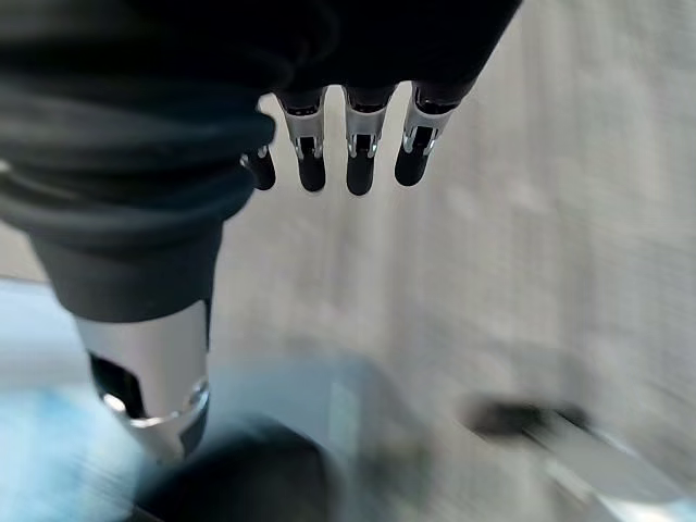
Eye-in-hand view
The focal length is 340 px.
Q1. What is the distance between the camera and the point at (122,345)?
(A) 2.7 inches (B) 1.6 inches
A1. A

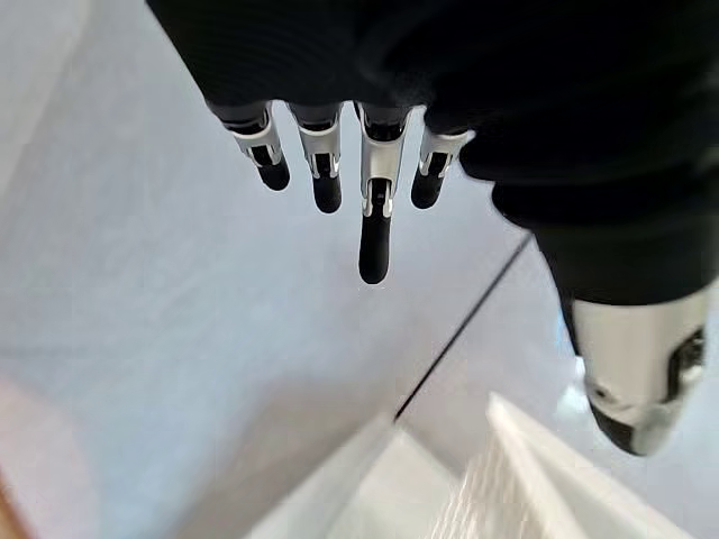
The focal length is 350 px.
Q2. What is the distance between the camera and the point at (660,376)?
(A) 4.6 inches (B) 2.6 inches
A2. A

